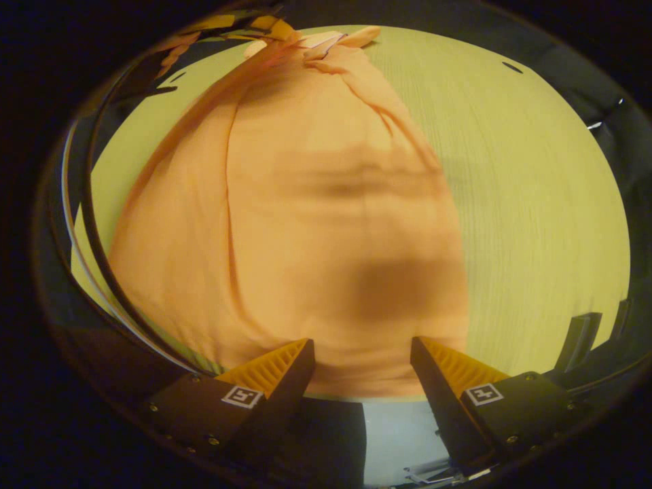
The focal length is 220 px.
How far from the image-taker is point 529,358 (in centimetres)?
9.5

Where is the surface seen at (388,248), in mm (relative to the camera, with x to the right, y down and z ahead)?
(37, 3, 127)

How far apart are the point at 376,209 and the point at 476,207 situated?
0.242ft

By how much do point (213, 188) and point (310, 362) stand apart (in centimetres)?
15.9

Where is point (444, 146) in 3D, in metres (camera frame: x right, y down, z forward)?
(0.089, -0.089, 0.135)

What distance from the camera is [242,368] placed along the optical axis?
0.096 metres

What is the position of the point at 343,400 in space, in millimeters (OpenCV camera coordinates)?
(7, 134, 125)

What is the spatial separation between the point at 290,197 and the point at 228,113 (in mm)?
147

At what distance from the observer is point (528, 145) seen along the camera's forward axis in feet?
0.405

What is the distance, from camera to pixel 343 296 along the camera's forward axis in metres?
0.128

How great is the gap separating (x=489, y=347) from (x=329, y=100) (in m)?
0.261

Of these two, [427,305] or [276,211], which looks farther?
[276,211]

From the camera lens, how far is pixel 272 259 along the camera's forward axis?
136mm

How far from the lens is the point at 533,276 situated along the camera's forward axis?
0.107 m

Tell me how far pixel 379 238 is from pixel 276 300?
79mm

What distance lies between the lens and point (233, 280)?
0.139 metres

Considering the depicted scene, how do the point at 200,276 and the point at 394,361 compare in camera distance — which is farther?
the point at 200,276

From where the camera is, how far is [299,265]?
133mm

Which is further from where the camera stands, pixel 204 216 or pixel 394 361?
pixel 204 216

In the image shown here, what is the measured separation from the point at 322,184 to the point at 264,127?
0.087m

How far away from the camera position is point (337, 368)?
0.408 ft
